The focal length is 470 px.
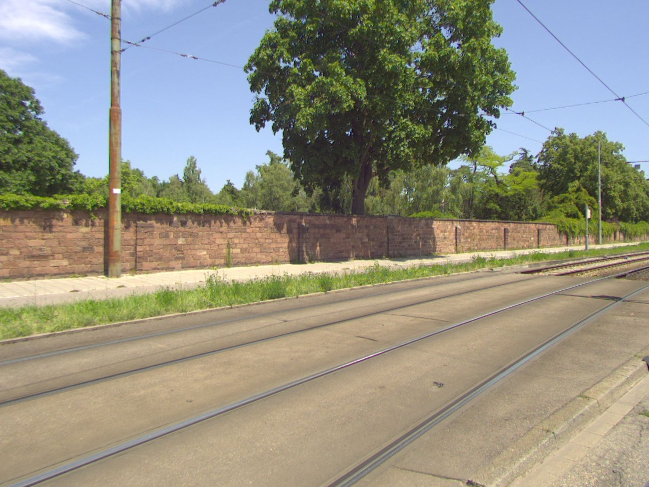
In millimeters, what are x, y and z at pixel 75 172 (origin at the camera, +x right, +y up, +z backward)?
(-28378, 7814, -52055)

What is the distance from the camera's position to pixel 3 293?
31.7 feet

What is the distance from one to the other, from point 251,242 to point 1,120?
39.1 metres

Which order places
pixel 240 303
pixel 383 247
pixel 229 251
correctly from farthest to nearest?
1. pixel 383 247
2. pixel 229 251
3. pixel 240 303

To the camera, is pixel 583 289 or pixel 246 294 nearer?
pixel 246 294

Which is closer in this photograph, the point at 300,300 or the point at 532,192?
the point at 300,300

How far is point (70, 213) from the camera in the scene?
1256 centimetres

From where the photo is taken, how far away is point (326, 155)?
1942 cm

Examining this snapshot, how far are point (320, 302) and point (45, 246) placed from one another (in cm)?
774

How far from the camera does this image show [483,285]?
12.9 m

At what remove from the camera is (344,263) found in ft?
63.4

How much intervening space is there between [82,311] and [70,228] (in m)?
6.17

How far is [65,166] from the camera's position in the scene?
1901 inches

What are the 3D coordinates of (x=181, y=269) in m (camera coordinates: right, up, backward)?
(-4.65, -0.82, -15.07)

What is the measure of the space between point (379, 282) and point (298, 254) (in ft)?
21.8

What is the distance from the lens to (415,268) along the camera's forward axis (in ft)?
55.0

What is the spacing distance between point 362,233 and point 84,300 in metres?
14.9

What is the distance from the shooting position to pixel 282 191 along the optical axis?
3043 inches

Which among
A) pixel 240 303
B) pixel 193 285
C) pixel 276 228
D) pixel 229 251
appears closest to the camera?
pixel 240 303

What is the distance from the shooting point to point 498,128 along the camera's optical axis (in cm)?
2383

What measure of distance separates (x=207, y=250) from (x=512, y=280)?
9.88 m

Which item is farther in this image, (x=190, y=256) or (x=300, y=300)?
(x=190, y=256)

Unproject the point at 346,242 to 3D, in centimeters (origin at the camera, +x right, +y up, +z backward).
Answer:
(96, 7, -2108)
